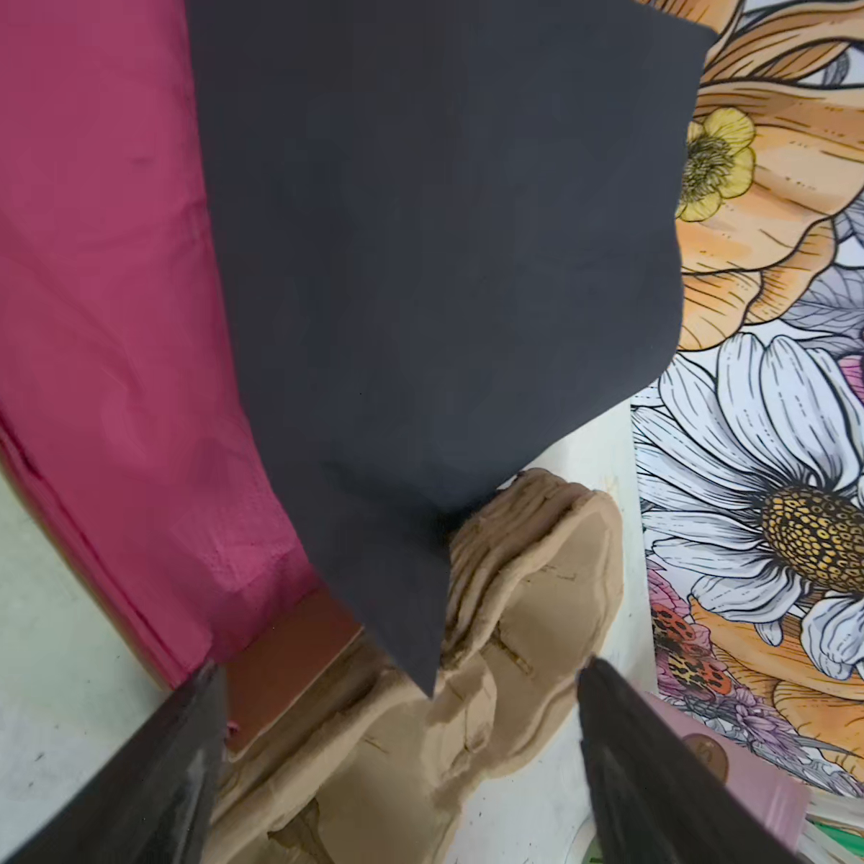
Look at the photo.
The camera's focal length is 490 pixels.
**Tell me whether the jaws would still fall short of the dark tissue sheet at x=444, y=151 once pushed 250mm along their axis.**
No

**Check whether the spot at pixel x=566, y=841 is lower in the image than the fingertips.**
Yes

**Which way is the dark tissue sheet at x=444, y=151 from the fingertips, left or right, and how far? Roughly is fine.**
Right 14mm

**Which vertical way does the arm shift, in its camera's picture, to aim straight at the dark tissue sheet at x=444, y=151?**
Up

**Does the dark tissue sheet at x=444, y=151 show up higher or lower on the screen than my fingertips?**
Higher

